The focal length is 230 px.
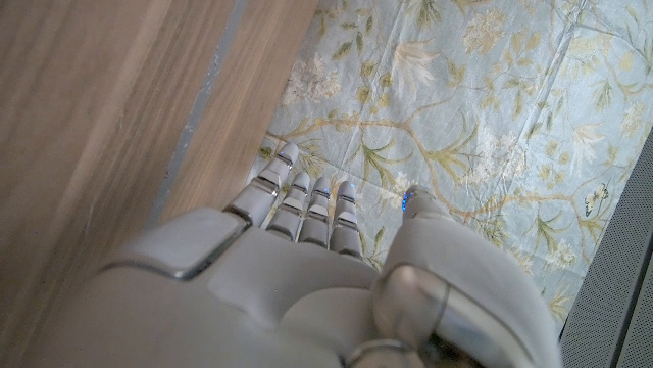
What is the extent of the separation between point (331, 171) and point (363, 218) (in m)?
0.118

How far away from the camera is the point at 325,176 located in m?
0.483

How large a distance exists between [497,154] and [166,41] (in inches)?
22.31

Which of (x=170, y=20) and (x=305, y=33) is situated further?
(x=305, y=33)

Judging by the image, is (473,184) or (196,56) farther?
(473,184)

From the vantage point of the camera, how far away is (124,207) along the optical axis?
176 millimetres

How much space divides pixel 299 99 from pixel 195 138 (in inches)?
11.12

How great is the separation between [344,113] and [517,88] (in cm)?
35.7

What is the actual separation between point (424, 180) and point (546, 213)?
29.8 cm

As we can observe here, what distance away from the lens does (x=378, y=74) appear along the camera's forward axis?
466 millimetres

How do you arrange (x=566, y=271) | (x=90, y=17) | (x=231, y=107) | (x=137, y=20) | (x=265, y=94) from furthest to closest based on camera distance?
(x=566, y=271) > (x=265, y=94) > (x=231, y=107) > (x=137, y=20) > (x=90, y=17)

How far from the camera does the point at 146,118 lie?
164mm

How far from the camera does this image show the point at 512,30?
1.481ft

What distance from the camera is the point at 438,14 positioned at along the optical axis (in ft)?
1.488

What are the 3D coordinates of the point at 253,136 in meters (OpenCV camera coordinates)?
(-0.139, -0.092, 0.407)

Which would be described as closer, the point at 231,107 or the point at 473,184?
the point at 231,107

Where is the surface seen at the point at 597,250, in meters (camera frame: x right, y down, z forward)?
(0.664, 0.136, 0.565)

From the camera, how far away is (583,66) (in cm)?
47.5

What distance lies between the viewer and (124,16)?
125 mm

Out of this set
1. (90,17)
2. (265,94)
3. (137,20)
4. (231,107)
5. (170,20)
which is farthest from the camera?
(265,94)

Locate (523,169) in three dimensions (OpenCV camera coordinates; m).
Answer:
(0.418, -0.045, 0.491)

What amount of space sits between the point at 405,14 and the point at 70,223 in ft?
1.853

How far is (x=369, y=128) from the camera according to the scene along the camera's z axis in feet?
1.556
